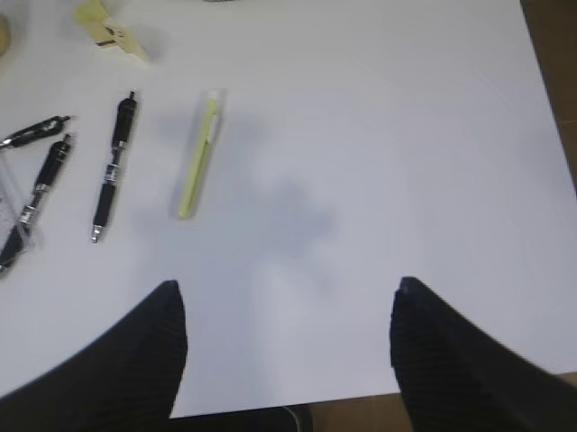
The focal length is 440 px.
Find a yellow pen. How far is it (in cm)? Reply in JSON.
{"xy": [211, 121], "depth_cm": 41.1}
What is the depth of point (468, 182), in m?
0.399
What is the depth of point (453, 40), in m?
0.428
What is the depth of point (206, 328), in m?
0.386
